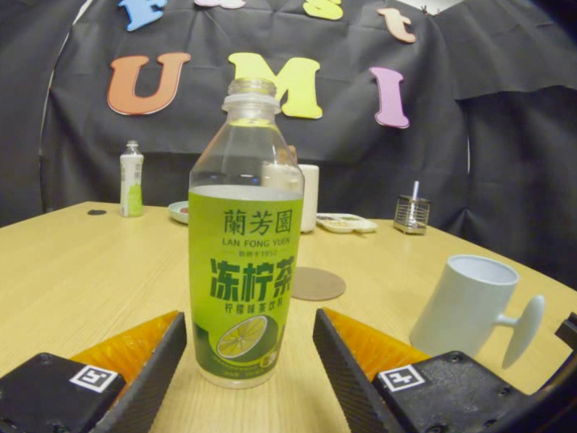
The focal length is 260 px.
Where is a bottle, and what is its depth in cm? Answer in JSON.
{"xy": [244, 177], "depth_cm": 11.3}
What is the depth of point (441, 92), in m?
0.79
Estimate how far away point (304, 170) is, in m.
0.55
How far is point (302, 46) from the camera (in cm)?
78.8
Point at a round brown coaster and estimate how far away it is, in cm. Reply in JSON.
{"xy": [319, 286], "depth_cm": 30.8}
